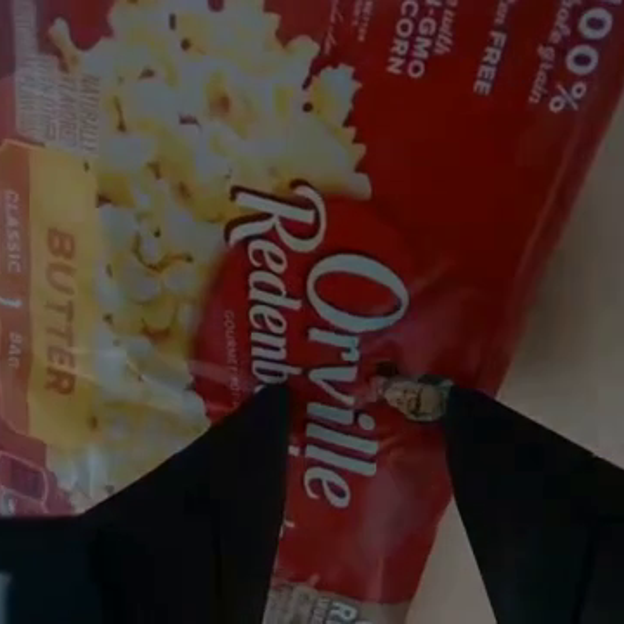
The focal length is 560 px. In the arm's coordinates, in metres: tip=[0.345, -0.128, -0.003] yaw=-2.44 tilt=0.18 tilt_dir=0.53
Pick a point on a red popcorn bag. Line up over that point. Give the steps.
Red popcorn bag: pixel (273, 175)
Where the gripper would land: (377, 415)
Gap right in the image ≈ -0.018 m
Gap up in the image ≈ 0.045 m
Image right, in the arm's axes = (cos(yaw), sin(yaw)) = (cos(-2.44), sin(-2.44)) = (-0.764, -0.645)
Image up, in the arm's axes = (-sin(yaw), cos(yaw)) = (0.645, -0.764)
Move = gap right × image right + gap up × image up = -0.018 × (-0.764, -0.645) + 0.045 × (0.645, -0.764) = (0.043, -0.023) m
New position = tip + move = (0.345, -0.128) + (0.043, -0.023) = (0.388, -0.151) m
Distance to move = √(0.043² + (-0.023)²) = 0.049 m
Lined up to begin with (within 0.02 m)? 0.049 ≥ 0.02, so no
